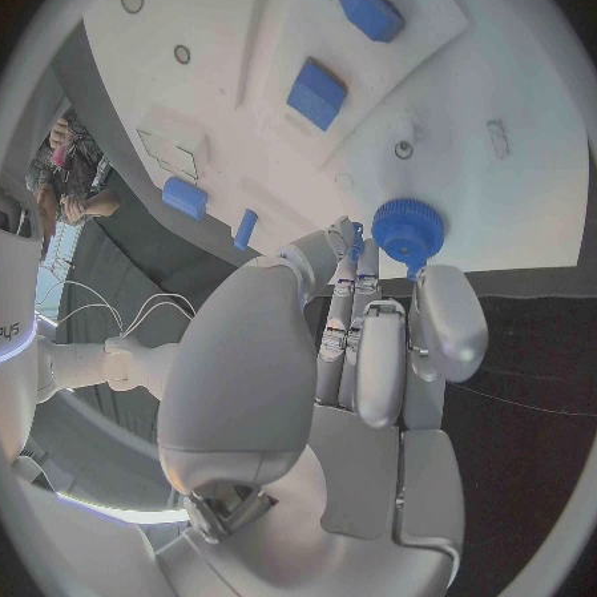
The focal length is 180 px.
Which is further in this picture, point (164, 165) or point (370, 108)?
point (164, 165)

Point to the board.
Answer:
(513, 101)

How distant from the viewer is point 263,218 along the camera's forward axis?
20.3 centimetres

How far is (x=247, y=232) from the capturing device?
0.188 m

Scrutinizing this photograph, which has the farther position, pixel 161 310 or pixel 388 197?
pixel 161 310

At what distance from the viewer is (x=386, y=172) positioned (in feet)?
0.298

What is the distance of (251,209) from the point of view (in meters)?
0.196

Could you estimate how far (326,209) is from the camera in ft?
0.479

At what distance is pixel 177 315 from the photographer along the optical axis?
3.214 feet

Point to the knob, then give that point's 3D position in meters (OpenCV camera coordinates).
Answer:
(407,229), at (0.071, -0.036, 0.102)

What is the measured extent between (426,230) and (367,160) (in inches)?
2.10

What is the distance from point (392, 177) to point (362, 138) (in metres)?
0.027

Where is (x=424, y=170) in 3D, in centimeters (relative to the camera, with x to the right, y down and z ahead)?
(7.2, -5.9, 7.8)

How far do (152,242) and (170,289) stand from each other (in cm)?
26.9

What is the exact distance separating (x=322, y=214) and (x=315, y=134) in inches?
2.73

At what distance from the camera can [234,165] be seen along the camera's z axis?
0.476 ft

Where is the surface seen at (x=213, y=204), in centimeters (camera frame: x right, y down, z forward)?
(-12.9, -11.4, 24.2)

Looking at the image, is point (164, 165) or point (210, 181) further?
point (210, 181)

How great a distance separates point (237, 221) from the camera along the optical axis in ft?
0.809
